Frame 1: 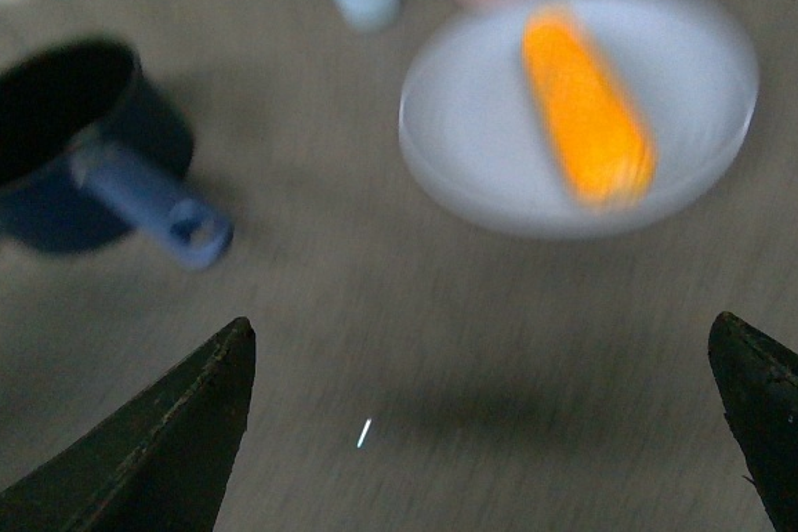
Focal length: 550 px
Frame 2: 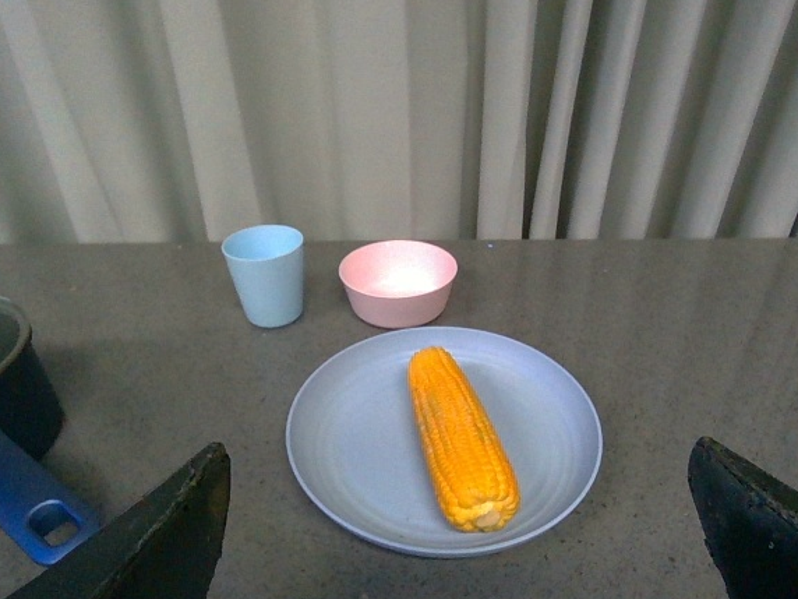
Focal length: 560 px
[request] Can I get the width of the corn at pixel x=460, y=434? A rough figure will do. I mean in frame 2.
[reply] 48 mm
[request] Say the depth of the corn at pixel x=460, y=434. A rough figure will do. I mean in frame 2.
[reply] 356 mm
